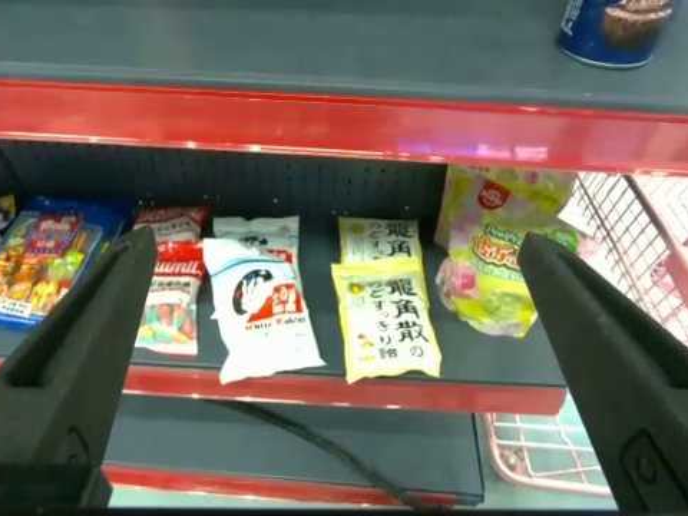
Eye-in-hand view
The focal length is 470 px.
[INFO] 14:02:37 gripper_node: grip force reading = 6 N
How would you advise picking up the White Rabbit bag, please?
Grip it gently by the sides
Which is farther from the spot the photo was taken from, the red edge strip near column 207, row 116 or the surface at column 228, row 443? Tell me briefly.
The surface at column 228, row 443 is the farther one.
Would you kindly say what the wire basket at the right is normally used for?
It is normally used for holding and carrying goods.
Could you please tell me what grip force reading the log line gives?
The log line gives a grip force reading of 6 N.
Give an estimate of the distance between the surface at column 228, row 443 and the red edge strip near column 207, row 116. Give it in centimeters. Tell me briefly.
Close to 73.7 cm.
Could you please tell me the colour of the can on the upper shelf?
Mostly dark blue
